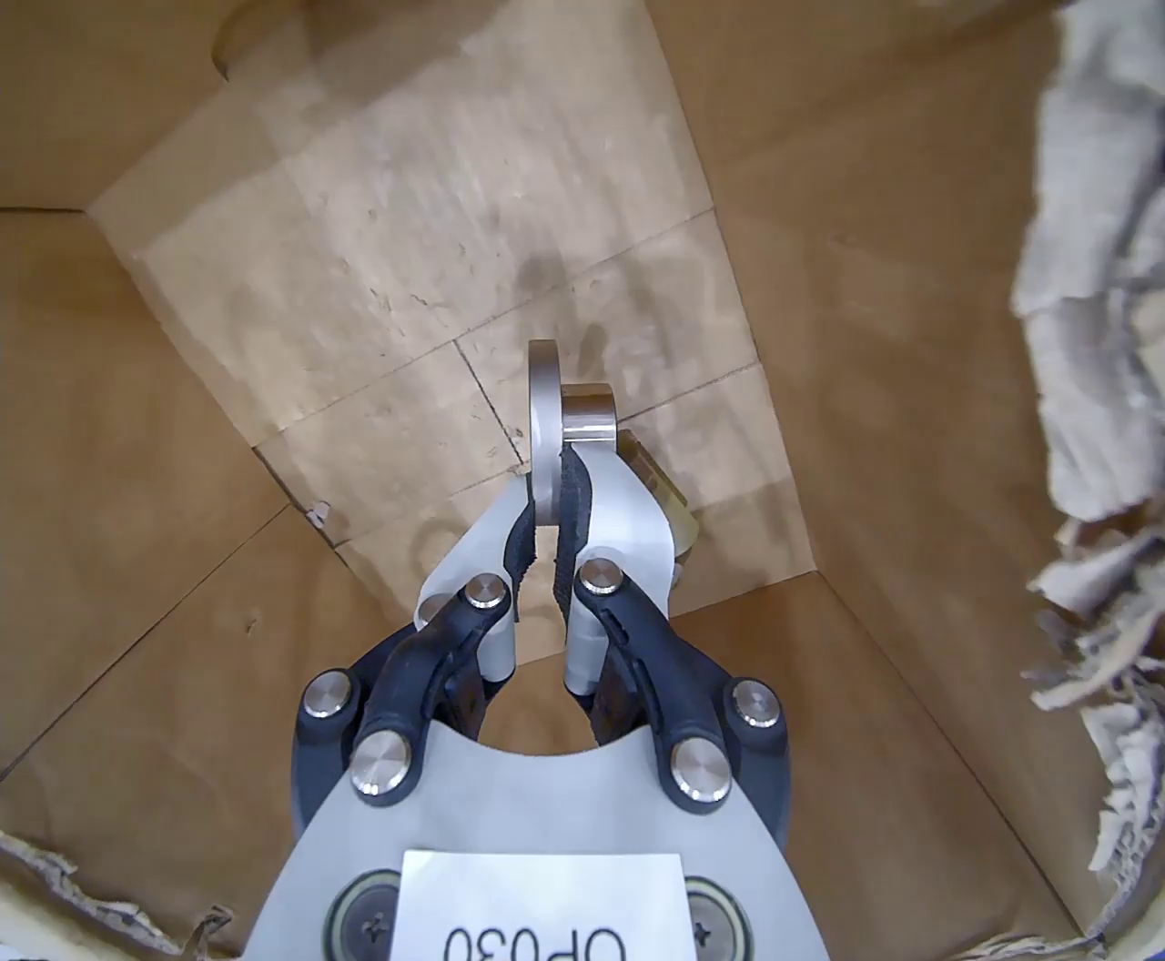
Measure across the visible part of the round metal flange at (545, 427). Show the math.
Actual size ≈ 4.9 cm
Opposite edges: (544, 340), (547, 525)
Apparent size = √((547 - 544)² + (525 - 340)²) = 185 px
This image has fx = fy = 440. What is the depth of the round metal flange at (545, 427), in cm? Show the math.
Depth = focal length × actual size / apparent size = 440 × 4.9 / 185 = 11.7 cm
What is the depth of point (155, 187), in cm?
15.3
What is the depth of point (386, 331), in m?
0.17
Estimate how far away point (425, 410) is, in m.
0.19
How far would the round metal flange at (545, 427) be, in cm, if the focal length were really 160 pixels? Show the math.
Depth = focal length × actual size / apparent size = 160 × 4.9 / 185 = 4.2 cm
